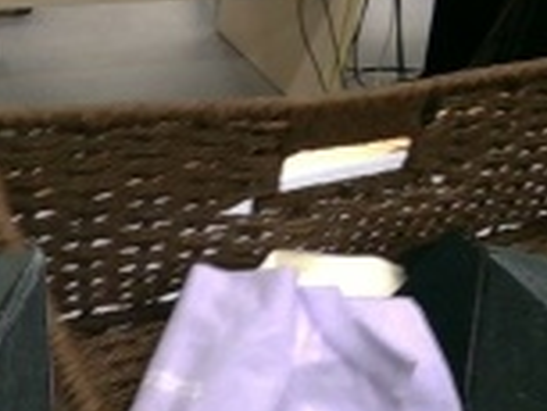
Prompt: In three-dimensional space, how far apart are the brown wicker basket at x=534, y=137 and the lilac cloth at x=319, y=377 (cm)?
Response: Approx. 21 cm

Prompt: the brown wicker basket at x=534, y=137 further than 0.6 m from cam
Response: No

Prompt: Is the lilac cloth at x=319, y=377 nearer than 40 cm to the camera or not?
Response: Yes

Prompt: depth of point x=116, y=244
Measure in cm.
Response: Approx. 34 cm

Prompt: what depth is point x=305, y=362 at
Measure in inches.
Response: Approx. 12 in

